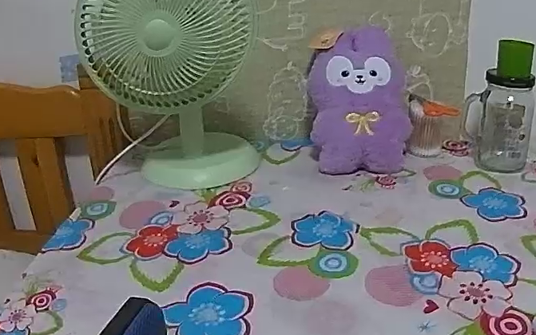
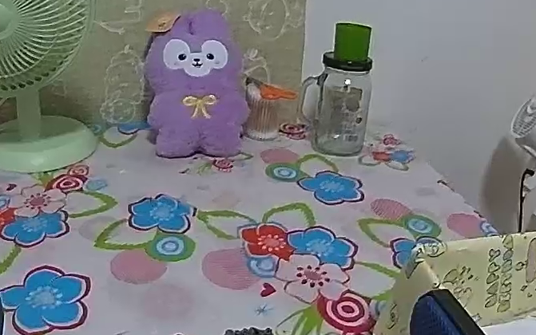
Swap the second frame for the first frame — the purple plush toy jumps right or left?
Right.
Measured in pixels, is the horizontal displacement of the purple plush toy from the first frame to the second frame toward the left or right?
Left.
